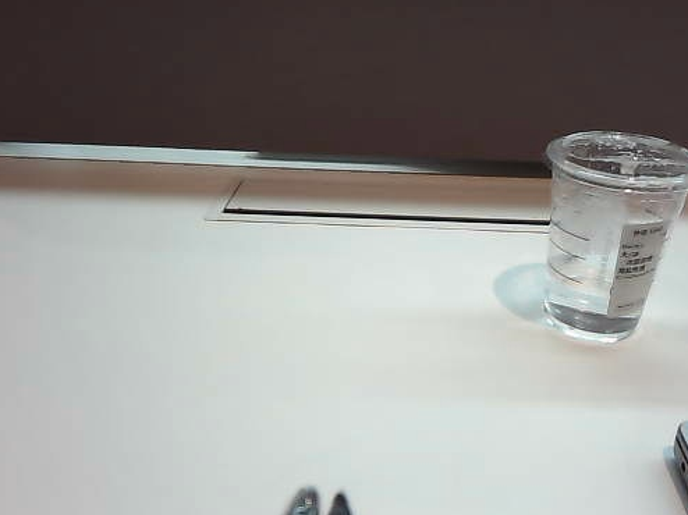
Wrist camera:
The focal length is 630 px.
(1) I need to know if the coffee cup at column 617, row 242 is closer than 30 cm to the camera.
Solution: no
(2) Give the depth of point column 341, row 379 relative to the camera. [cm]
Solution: I'd estimate 39.2 cm.
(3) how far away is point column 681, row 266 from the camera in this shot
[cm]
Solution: Its depth is about 52.4 cm.
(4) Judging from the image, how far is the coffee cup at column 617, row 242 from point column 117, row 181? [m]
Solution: I'd say 0.531 m.
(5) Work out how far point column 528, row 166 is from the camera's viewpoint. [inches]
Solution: Somewhere near 28.6 in.
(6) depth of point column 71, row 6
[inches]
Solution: The depth is 26.3 in.
